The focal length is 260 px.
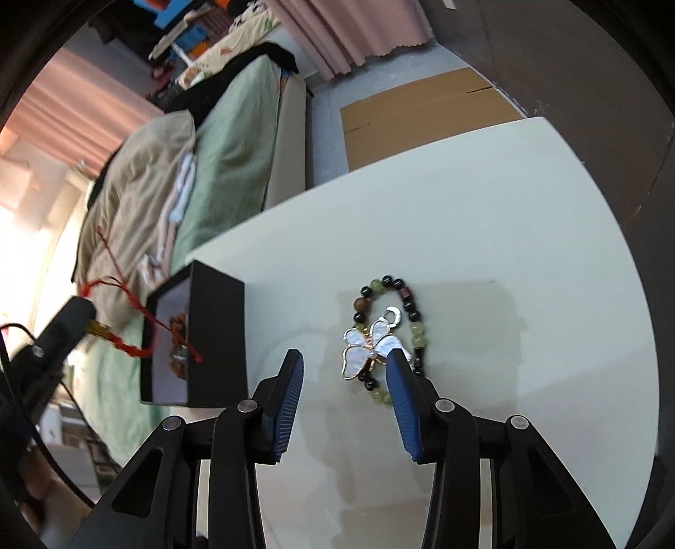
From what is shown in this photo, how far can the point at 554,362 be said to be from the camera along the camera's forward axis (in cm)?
10.0

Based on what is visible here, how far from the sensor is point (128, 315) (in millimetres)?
344

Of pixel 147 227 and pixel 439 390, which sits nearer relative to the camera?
pixel 439 390

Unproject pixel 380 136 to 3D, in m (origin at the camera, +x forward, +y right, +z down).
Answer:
(0.838, 0.145, -0.573)

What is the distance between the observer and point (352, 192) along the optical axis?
0.20 m

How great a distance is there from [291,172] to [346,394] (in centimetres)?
70.5

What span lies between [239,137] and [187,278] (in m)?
0.48

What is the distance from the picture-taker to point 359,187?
20.1 centimetres

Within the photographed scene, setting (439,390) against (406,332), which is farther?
(406,332)

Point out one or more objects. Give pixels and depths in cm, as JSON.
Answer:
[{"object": "black box", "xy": [217, 334], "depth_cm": 18.6}]

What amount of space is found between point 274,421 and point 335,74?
1.62 meters

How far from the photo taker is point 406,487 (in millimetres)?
117

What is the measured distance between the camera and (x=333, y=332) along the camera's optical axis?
173mm

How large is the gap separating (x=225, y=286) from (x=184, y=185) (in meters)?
0.37

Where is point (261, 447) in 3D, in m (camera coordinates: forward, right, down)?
(0.060, -0.022, 0.043)

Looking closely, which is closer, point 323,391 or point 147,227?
point 323,391

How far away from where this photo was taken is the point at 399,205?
0.580ft

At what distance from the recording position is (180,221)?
0.39 m
